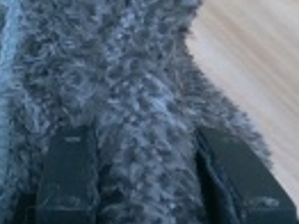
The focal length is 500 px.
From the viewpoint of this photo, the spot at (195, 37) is 9.8 inches away.
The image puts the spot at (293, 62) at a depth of 9.5 inches.
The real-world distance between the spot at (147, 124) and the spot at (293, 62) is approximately 6.6 inches.
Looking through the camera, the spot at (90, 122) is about 3.6 inches away.
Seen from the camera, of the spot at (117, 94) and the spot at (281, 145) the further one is the spot at (281, 145).
